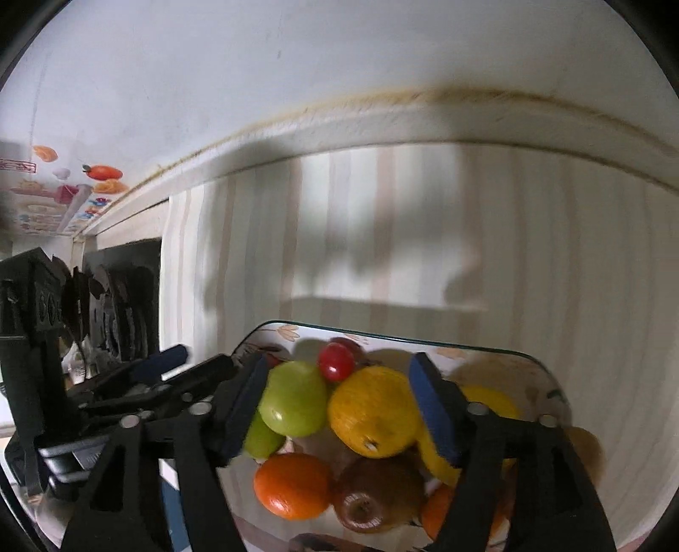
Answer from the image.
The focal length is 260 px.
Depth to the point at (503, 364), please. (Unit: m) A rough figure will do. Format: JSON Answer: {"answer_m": 0.13}
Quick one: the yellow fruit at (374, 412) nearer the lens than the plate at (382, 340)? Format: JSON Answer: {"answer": true}
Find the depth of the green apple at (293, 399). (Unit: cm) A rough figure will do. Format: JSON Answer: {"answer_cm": 15}
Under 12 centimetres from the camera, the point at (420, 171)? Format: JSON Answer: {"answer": false}
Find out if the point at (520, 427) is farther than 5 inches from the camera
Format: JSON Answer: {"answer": false}
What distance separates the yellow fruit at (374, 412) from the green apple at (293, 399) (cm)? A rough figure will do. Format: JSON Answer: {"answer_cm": 5}
